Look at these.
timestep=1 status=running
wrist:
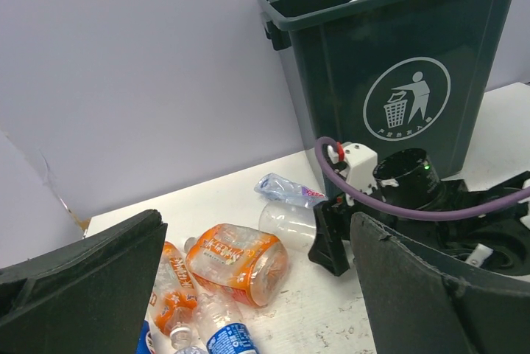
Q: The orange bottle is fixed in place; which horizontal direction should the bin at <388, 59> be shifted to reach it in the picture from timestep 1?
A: left
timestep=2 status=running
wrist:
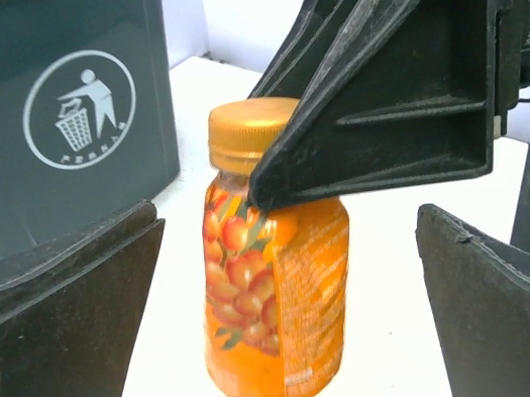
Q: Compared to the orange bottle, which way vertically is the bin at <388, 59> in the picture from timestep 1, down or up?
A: up
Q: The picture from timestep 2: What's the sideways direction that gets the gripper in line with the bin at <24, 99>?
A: left
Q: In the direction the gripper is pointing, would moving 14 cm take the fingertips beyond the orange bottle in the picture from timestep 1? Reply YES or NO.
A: YES
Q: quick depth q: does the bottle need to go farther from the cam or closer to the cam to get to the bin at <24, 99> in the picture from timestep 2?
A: farther
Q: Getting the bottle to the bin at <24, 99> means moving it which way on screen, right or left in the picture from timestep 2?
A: left
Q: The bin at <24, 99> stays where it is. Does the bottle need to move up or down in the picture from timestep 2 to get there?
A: up
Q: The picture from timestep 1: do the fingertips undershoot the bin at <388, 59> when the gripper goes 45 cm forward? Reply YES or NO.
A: NO
